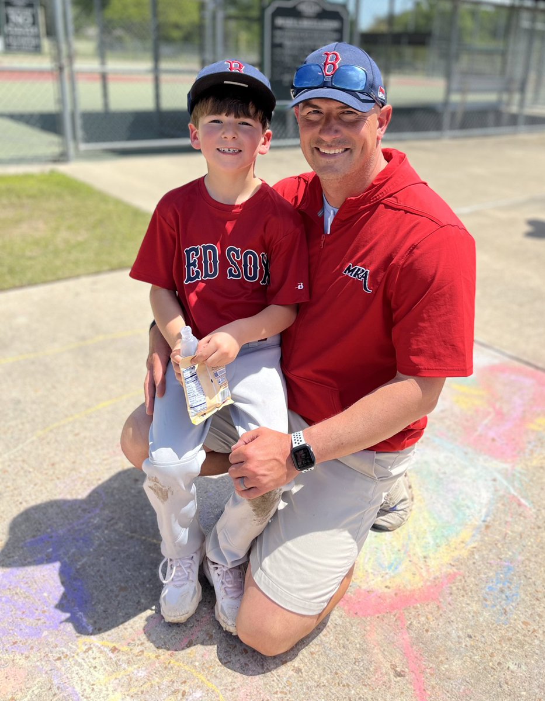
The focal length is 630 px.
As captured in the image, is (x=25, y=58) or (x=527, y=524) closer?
(x=527, y=524)

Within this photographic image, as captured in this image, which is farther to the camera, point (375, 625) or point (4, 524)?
point (4, 524)

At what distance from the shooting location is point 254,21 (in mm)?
12867

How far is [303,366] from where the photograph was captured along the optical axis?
2178 mm

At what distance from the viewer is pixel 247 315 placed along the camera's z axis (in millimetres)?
2186

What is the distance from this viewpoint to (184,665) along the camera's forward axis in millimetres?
1931

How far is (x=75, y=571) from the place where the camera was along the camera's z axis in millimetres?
2275

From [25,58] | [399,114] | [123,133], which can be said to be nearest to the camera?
[123,133]

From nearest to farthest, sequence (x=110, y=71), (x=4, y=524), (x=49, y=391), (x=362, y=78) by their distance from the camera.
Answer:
1. (x=362, y=78)
2. (x=4, y=524)
3. (x=49, y=391)
4. (x=110, y=71)

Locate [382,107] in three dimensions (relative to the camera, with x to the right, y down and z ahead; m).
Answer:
(0.36, -0.79, 2.03)

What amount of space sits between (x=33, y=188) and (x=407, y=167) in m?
6.15

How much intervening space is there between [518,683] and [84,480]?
1833 mm

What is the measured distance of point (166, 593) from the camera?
2.06 metres

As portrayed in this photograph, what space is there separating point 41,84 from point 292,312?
2472 cm

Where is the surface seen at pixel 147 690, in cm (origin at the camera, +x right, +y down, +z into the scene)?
(-37, 100, 184)

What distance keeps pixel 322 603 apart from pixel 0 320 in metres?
3.09

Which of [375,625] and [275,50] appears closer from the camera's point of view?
[375,625]

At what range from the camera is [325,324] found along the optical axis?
210 cm

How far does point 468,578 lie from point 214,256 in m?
1.47

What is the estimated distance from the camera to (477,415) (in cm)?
330

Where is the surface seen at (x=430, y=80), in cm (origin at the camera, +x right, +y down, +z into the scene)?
(547, -937, 2178)

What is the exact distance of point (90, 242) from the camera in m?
5.67

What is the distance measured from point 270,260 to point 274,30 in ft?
27.9
